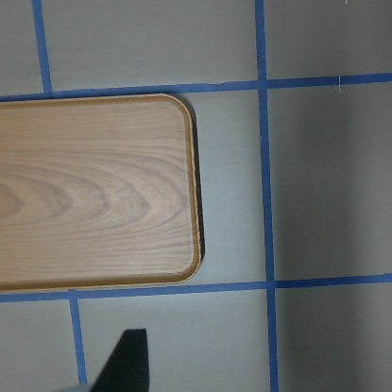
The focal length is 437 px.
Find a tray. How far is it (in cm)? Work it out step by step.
Pixel: (63, 193)
Endpoints: (63, 100), (73, 288)
Apparent size = √((73 − 63)² + (288 − 100)²) = 188 px
True size ≈ 22.6 cm
Depth = focal length × true size ÷ apparent size = 437 × 22.6 ÷ 188 = 52.5 cm
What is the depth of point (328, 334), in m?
0.55
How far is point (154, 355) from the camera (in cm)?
55.0
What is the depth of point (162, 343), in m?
0.55
